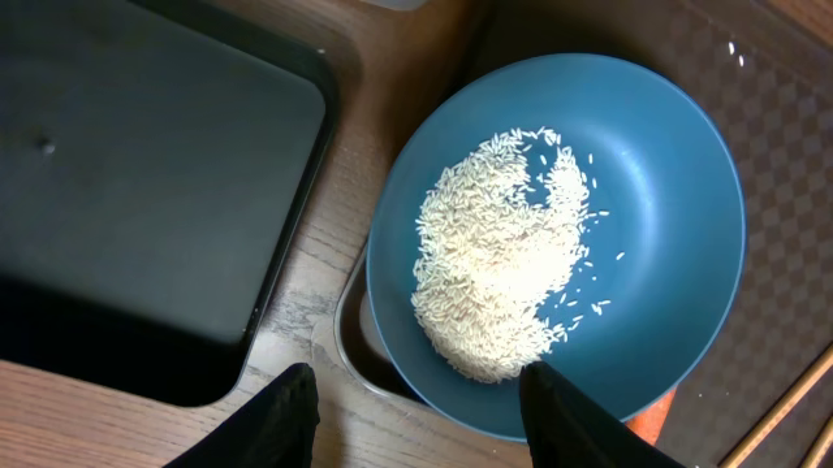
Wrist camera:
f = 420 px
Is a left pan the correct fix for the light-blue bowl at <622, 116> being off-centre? no
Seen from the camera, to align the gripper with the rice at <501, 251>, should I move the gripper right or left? right
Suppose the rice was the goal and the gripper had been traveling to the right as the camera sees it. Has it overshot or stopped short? stopped short
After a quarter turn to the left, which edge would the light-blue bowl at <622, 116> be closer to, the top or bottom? top
